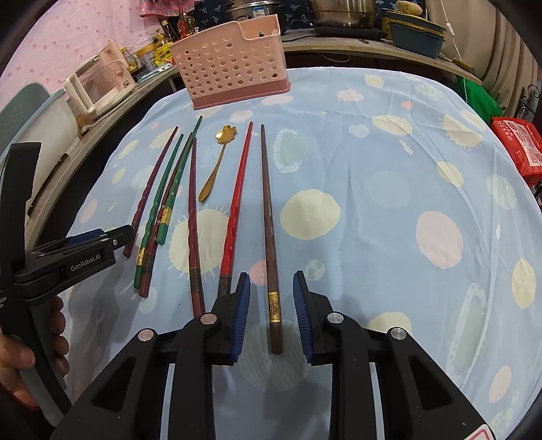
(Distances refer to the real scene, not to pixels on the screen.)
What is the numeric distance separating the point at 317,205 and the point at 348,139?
9.3 cm

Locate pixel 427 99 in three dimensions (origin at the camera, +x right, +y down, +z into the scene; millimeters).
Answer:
(242, -200, 213)

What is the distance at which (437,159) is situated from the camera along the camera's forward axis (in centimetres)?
15.7

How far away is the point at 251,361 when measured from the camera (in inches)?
4.35

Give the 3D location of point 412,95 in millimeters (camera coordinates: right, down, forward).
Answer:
(217, -205, 224)

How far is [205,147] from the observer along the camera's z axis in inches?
9.60

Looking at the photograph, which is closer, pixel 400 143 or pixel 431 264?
pixel 431 264

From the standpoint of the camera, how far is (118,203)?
0.754 ft

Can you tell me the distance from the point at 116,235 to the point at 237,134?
0.18 metres

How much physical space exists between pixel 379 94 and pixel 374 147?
5.85 inches

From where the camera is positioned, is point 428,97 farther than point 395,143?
Yes

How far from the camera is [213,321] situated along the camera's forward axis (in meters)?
0.07

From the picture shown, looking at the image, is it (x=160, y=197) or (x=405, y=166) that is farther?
(x=160, y=197)

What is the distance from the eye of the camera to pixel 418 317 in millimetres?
100

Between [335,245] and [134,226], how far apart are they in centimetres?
20.1

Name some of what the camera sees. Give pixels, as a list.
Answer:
- red bag [518, 146]
- blue tub [416, 37]

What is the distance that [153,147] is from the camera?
289 millimetres

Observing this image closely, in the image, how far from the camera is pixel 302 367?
0.10 m
